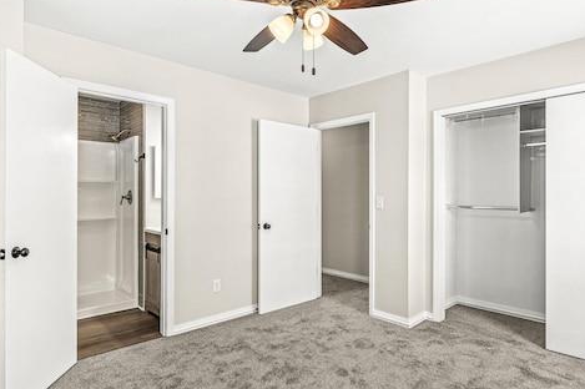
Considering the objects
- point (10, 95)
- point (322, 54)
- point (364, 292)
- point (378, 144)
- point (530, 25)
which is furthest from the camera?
point (364, 292)

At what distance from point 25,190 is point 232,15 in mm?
1693

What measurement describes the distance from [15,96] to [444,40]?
9.59 feet

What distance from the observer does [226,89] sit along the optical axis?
12.5 ft

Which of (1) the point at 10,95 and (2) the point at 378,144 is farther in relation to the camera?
(2) the point at 378,144

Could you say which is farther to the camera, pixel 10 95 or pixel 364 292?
pixel 364 292

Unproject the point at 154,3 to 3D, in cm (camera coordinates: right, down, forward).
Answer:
(-87, -122, 237)

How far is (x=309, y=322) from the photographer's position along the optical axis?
3.62 m

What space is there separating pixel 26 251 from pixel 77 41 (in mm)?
1662

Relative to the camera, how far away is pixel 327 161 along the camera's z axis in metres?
5.90

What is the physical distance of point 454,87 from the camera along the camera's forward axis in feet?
11.4

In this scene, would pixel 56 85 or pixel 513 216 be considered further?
pixel 513 216

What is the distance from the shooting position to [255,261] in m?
4.01

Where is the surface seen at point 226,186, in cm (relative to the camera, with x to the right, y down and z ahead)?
(-67, -8, 380)

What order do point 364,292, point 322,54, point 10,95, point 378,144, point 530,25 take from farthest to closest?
point 364,292
point 378,144
point 322,54
point 530,25
point 10,95

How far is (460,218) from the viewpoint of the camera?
4.20m

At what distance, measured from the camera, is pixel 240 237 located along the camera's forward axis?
3898 millimetres

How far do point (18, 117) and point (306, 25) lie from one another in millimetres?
1749

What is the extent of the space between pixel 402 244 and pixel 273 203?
144 cm

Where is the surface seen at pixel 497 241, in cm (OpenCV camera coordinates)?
(229, 52, 393)

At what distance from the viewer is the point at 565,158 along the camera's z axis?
2.81 metres

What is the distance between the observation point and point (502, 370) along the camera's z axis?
2557mm

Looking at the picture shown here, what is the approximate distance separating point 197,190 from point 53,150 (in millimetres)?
1273
